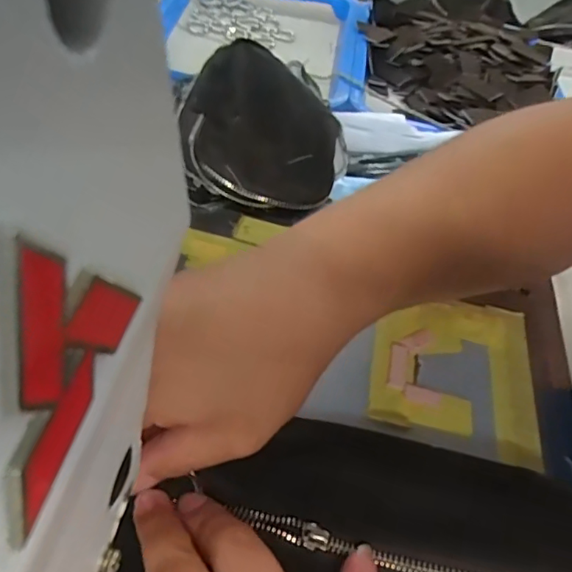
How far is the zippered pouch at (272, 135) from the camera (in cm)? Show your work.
Opposite edges: (254, 41), (254, 210)
Real size ≈ 12.5 cm
Apparent size = 210 - 41 = 169 px
Focal length ≈ 540 px
Distance from the camera = focal length * real size / apparent size = 540 * 12.5 / 169 = 39.9 cm
